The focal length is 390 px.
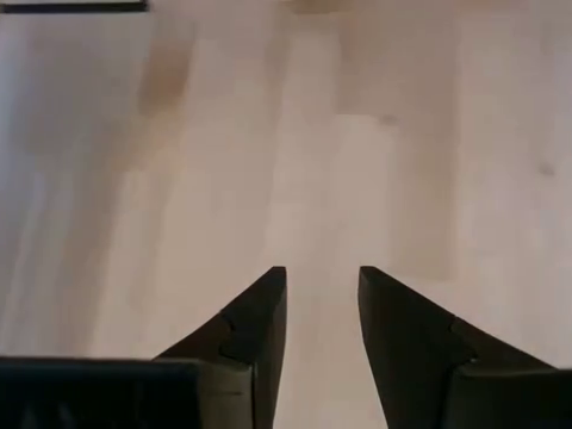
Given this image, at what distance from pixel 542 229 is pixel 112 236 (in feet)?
1.12

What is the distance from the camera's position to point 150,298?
0.31 m

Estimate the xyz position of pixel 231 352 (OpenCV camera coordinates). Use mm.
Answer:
(-9, 23, 65)

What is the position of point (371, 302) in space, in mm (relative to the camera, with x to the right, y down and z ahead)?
(21, 21, 94)

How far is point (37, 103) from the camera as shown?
1.238ft

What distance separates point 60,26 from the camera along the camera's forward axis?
39.5 cm

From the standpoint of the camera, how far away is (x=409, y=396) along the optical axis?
0.07 m

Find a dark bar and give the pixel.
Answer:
(72, 6)

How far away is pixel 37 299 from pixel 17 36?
282mm

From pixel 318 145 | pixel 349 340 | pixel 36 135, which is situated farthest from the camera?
pixel 36 135

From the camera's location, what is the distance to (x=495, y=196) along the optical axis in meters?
0.29

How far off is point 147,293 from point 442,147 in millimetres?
266

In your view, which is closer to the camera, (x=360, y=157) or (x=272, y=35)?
(x=360, y=157)

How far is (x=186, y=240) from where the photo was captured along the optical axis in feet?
1.05

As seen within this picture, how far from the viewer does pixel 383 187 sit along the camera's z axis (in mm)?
307

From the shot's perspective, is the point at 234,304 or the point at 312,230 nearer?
the point at 234,304

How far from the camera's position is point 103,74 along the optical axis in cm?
37.3

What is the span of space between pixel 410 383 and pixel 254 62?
1.077 feet
